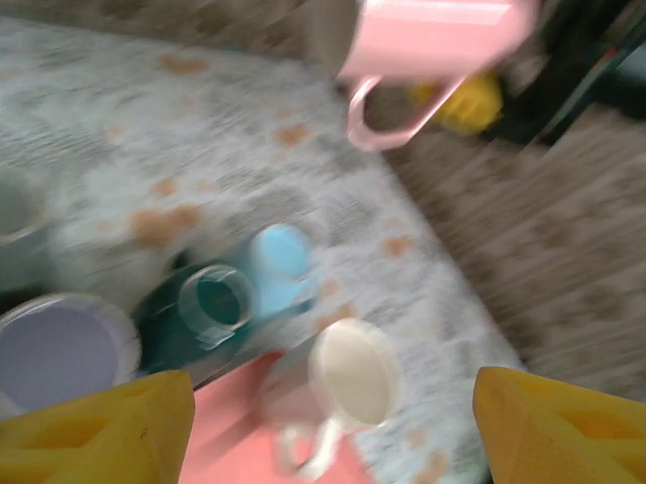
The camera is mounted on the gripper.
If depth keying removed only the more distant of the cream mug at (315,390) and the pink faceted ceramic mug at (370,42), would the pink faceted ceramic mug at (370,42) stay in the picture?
yes

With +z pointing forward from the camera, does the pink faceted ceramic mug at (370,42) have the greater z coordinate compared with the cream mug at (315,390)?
no

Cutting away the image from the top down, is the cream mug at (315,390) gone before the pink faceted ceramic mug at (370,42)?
no

